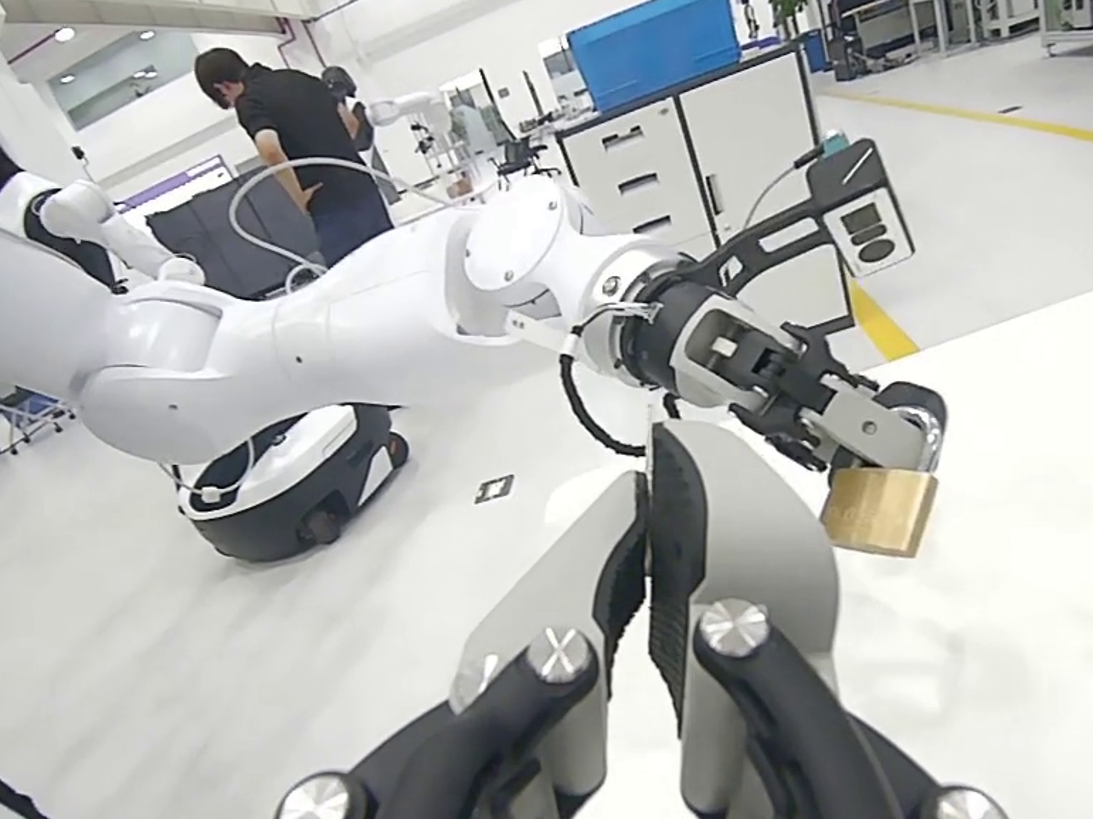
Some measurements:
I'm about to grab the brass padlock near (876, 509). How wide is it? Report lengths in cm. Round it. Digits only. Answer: 4
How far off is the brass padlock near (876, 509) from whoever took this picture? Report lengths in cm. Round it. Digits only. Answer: 29
